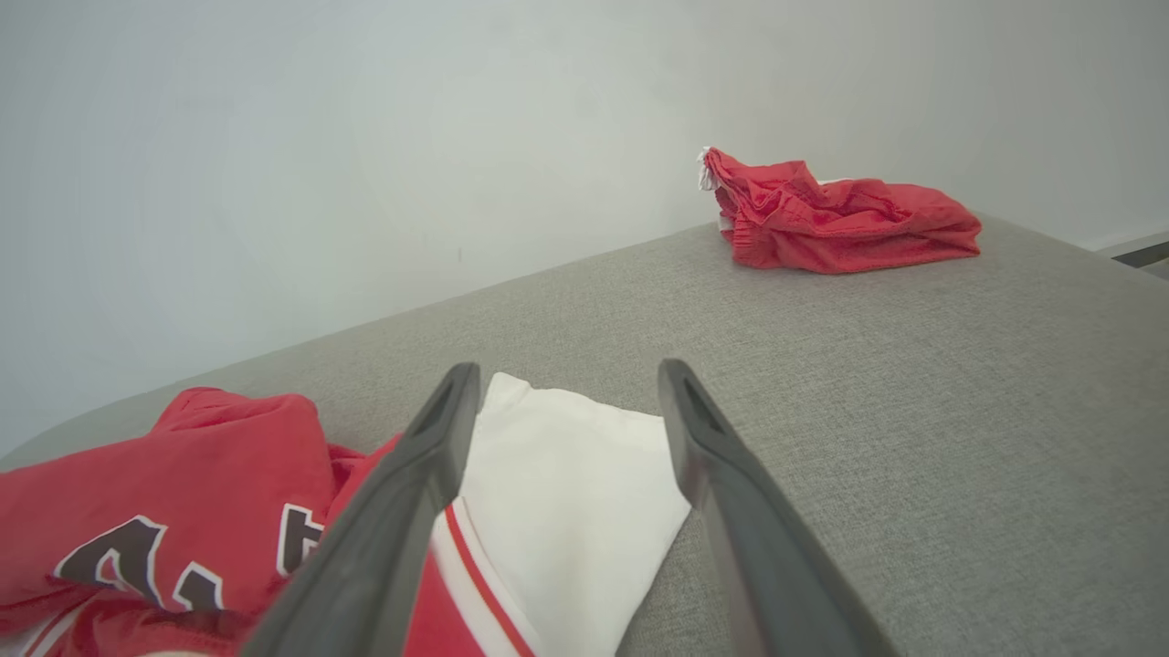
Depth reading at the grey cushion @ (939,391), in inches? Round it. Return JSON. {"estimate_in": 8}
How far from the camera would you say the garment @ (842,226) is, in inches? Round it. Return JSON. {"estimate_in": 11}
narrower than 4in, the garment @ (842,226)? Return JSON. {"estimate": true}
